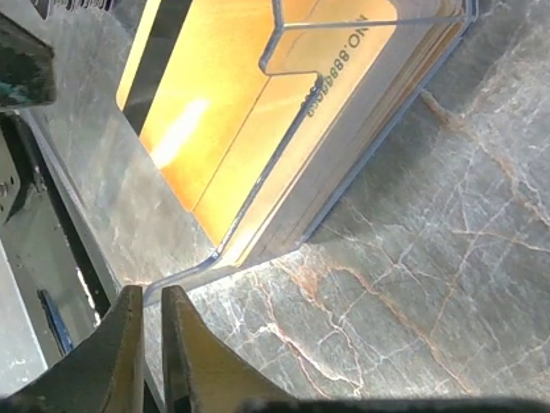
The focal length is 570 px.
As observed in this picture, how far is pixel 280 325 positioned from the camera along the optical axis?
207 millimetres

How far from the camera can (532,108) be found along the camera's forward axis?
0.440 ft

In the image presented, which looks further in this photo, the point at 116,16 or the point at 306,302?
the point at 116,16

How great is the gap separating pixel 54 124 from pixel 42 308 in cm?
13.7

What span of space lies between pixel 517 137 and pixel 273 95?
0.176 feet

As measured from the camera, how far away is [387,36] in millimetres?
121

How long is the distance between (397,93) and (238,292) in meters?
0.107

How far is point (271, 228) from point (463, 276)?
0.049m

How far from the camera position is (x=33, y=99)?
0.114 metres

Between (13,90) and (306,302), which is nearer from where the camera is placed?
(13,90)

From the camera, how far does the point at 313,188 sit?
0.156 m

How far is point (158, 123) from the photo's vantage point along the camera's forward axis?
0.585ft

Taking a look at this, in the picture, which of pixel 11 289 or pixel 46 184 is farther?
pixel 11 289

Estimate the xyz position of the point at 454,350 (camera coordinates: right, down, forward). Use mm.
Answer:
(46, 38, 159)

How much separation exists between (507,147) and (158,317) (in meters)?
0.180

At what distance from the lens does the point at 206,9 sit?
5.93 inches

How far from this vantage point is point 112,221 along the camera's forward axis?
0.935 ft

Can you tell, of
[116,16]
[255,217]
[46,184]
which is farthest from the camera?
[46,184]

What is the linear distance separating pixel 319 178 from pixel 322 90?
0.099ft

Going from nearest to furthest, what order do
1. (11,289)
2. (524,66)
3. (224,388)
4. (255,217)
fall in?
(224,388) < (524,66) < (255,217) < (11,289)

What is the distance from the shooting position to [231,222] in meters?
0.159

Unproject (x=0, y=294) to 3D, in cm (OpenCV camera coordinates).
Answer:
(-23.4, 7.6, 45.3)

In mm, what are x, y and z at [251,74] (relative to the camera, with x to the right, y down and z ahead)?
(-6, -32, 142)
